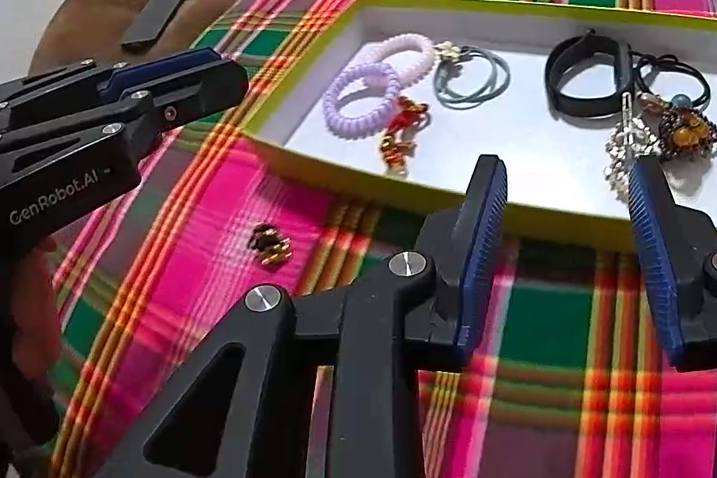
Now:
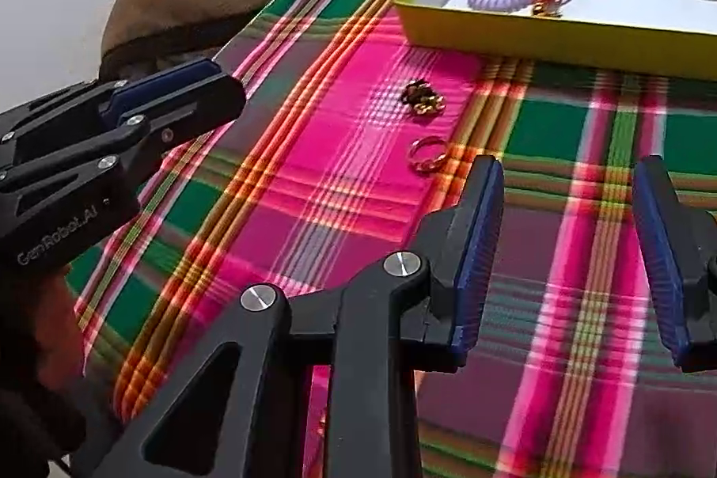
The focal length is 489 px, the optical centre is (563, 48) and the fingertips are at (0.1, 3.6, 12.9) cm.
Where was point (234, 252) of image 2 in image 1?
[118, 381]
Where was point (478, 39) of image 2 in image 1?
[323, 179]
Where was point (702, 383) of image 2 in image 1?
out of view
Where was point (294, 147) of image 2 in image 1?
[161, 280]
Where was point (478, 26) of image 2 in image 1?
[320, 168]
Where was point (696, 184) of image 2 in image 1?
[533, 377]
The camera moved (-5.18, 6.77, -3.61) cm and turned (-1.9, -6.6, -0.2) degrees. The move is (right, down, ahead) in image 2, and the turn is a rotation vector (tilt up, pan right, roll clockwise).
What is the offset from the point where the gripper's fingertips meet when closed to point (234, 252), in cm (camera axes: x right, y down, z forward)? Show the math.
In image 1: (118, 381)
Lens distortion: too large to triangulate
Estimated depth: about 19.3 cm
Right of the camera: about -17.0 cm
Down from the camera: about 10.5 cm
Offset = (right, down, depth) - fingertips = (-17.0, 10.5, 19.3) - (0.1, 3.6, 12.9) = (-17.1, 6.9, 6.4) cm
If I closed now, would that point be between the fingertips? no
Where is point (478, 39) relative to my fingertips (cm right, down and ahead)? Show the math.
In image 1: (323, 179)
Lens distortion: too large to triangulate
Estimated depth: about 28.5 cm
Right of the camera = (x - centre x) * depth / focal length = (478 - 563) * 28.5 / 489 = -5.0 cm
Down from the camera = (y - centre y) * depth / focal length = (39 - 48) * 28.5 / 489 = -0.5 cm
Offset = (right, down, depth) - fingertips = (-5.0, -0.5, 28.5) - (0.1, 3.6, 12.9) = (-5.1, -4.1, 15.6) cm
If I closed now, would that point be between the fingertips? no
